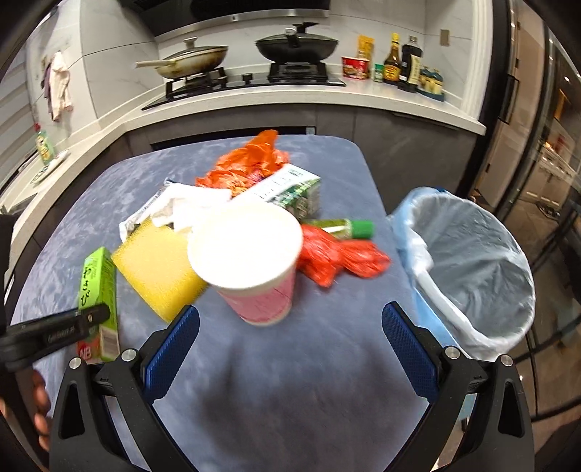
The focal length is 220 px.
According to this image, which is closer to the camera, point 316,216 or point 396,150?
point 316,216

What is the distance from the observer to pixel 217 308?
0.628 ft

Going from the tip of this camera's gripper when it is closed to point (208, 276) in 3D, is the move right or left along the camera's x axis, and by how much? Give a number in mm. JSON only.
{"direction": "left", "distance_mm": 47}

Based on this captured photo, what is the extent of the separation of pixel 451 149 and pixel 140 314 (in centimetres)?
96.3

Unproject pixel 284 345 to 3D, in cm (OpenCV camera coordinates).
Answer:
(-0.6, 8.1, 16.9)

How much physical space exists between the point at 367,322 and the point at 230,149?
1.286 feet

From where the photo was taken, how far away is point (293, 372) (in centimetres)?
15.4

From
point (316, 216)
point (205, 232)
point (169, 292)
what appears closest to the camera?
point (205, 232)

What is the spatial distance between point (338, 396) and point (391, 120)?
727 millimetres

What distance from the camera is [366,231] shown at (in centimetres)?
22.9

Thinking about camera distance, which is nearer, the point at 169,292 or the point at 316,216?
the point at 169,292

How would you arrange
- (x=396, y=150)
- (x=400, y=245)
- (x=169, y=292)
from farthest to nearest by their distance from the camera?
(x=396, y=150) → (x=400, y=245) → (x=169, y=292)

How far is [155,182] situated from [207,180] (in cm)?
18.0

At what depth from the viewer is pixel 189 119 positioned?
1.922ft

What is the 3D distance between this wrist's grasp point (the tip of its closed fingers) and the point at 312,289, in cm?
7.5

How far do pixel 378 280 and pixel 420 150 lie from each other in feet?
2.237

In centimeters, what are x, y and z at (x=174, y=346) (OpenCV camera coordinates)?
(-5.0, 4.3, 8.0)

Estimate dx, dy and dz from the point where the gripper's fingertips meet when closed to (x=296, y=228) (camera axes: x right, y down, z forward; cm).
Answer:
(0.2, -4.6, 0.7)

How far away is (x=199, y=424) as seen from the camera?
0.122m

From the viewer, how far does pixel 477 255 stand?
300 millimetres

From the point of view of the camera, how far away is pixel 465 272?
0.333m

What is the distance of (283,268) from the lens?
120 millimetres

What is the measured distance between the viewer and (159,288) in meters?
0.176

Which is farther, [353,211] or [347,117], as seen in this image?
[347,117]

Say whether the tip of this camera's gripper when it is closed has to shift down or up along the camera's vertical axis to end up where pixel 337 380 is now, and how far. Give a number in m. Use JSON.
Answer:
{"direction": "down", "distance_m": 0.068}

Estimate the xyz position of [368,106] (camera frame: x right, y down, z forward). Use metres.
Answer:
(0.227, -0.406, 0.545)

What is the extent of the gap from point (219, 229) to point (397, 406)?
0.188 meters
